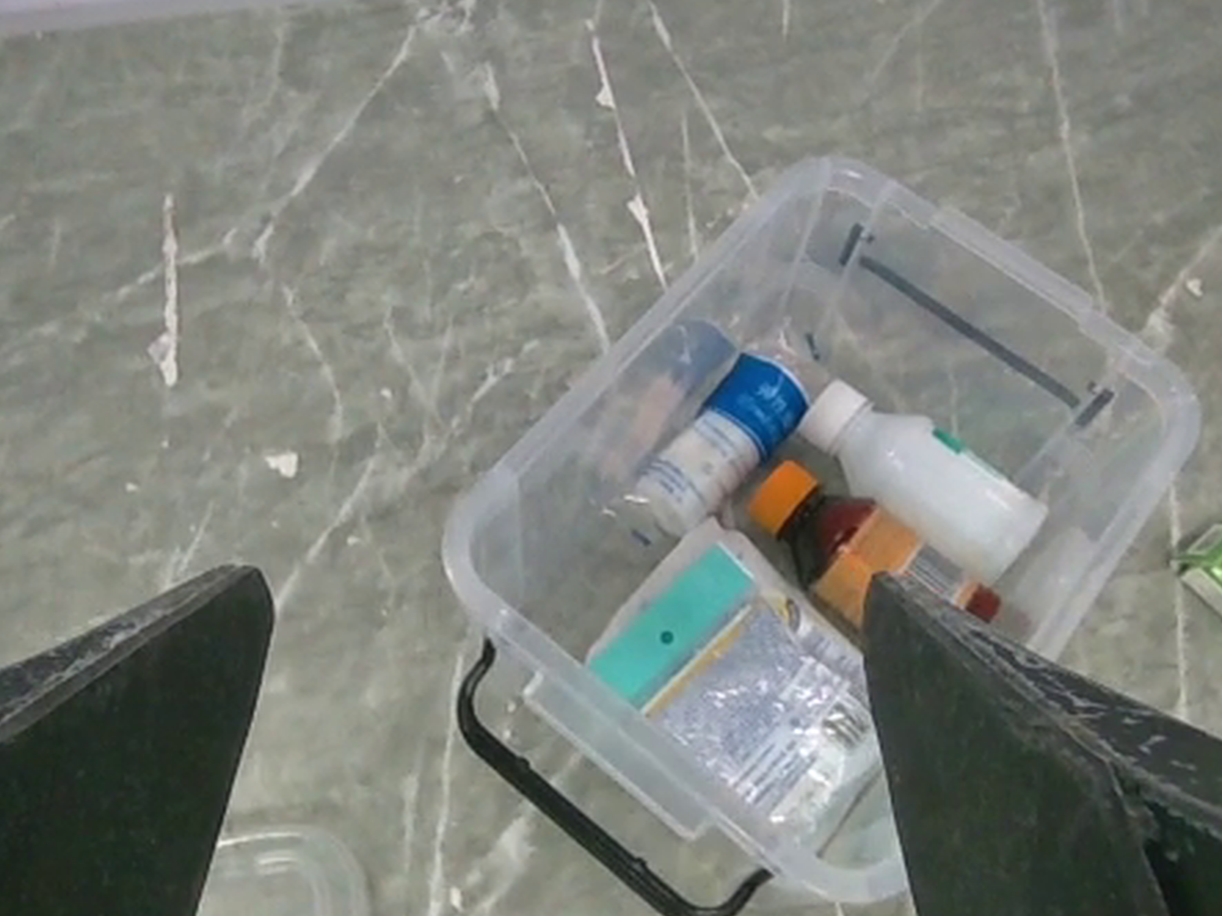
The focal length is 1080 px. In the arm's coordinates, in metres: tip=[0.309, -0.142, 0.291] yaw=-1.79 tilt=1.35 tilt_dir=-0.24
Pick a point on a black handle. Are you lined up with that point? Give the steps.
Black handle: at (511, 765)
Where the gripper would land if it went straight down: (547, 867)
Gap right in the picture ≈ -0.015 m
Gap up in the picture ≈ 0.036 m
Picture right, in the arm's axes = (cos(yaw), sin(yaw)) = (cos(-1.79), sin(-1.79)) = (-0.217, -0.976)
Picture up, in the arm's axes = (-sin(yaw), cos(yaw)) = (0.976, -0.217)
Move = gap right × picture right + gap up × picture up = -0.015 × (-0.217, -0.976) + 0.036 × (0.976, -0.217) = (0.038, 0.007) m
Goal = tip + move = (0.309, -0.142) + (0.038, 0.007) = (0.347, -0.135) m
Length of the move = √(0.038² + 0.007²) = 0.039 m
Lined up (within 0.02 m)? 0.039 ≥ 0.02, so no
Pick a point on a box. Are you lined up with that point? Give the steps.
Box: at (953, 329)
Where the gripper would land if it went straight down: (547, 867)
Gap right in the picture ≈ 0.150 m
Gap up in the picture ≈ 0.195 m
Picture right, in the arm's axes = (cos(yaw), sin(yaw)) = (cos(-1.79), sin(-1.79)) = (-0.217, -0.976)
Picture up, in the arm's axes = (-sin(yaw), cos(yaw)) = (0.976, -0.217)
Move = gap right × picture right + gap up × picture up = 0.150 × (-0.217, -0.976) + 0.195 × (0.976, -0.217) = (0.158, -0.189) m
Goal = tip + move = (0.309, -0.142) + (0.158, -0.189) = (0.467, -0.331) m
Length of the move = √(0.158² + (-0.189)²) = 0.246 m
Lined up (within 0.02 m)? 0.246 ≥ 0.02, so no
